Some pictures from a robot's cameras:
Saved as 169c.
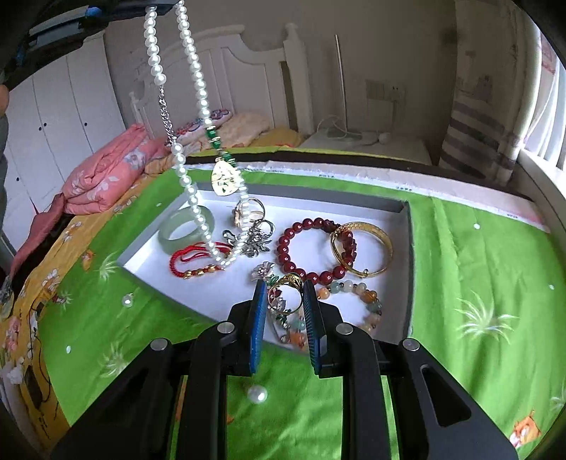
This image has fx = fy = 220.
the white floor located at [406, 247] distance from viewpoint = 0.17 m
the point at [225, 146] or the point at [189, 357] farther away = the point at [225, 146]
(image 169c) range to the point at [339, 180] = 0.30 m
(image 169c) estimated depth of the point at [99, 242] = 0.29 m
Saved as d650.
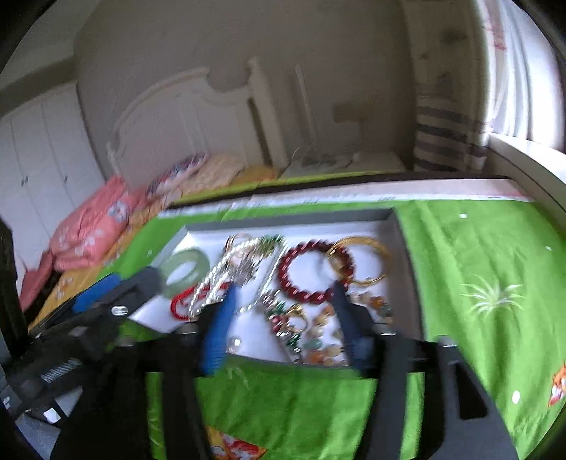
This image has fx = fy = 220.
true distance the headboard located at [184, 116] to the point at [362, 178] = 1.12 m
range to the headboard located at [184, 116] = 1.02 m
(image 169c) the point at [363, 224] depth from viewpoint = 0.21 m
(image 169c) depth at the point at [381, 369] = 0.06 m
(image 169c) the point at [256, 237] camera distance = 0.22 m
